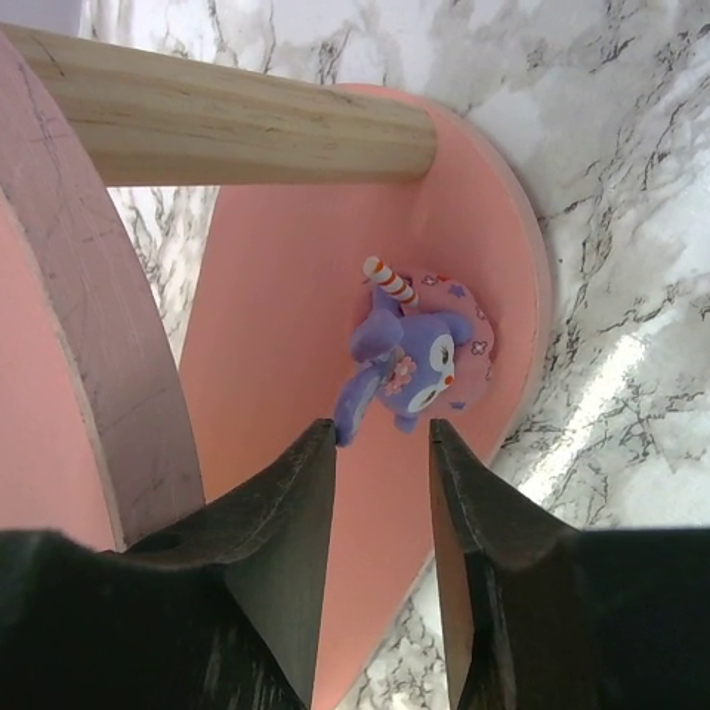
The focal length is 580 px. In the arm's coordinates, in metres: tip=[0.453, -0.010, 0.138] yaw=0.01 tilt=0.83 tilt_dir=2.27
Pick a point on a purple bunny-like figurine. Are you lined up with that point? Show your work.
Purple bunny-like figurine: at (403, 351)
Where the gripper would land if lowered straight down: (525, 357)
Gap right in the picture ~ -0.022 m
Gap up in the picture ~ 0.010 m
Picture right, in the arm's axes = (cos(yaw), sin(yaw)) = (cos(0.01), sin(0.01)) = (1.000, 0.010)
Picture up, in the arm's axes = (-sin(yaw), cos(yaw)) = (-0.010, 1.000)
Move = gap right * picture right + gap up * picture up = -0.022 * (1.000, 0.010) + 0.010 * (-0.010, 1.000) = (-0.022, 0.010) m
Target = tip + move = (0.453, -0.010) + (-0.022, 0.010) = (0.431, 0.000) m
Length of the move = sqrt((-0.022)**2 + 0.010**2) = 0.024 m
Lined up (within 0.02 m)? 0.024 >= 0.02, so no
